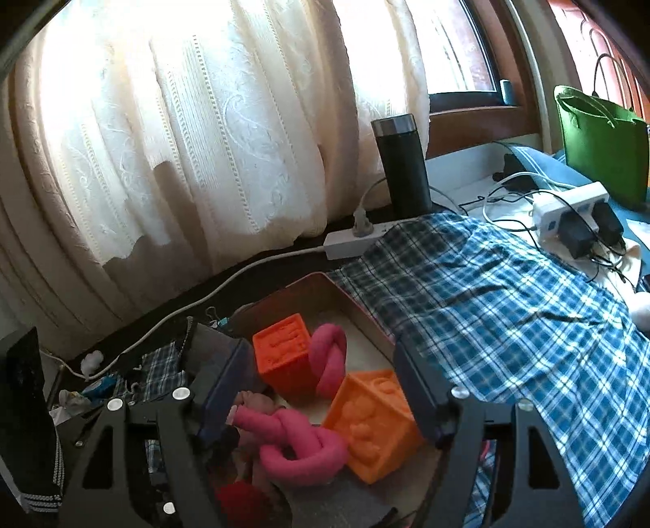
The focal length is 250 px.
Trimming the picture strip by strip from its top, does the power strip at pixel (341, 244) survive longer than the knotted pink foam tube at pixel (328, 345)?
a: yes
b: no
b: no
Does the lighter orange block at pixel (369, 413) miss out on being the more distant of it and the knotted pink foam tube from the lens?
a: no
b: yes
b: yes
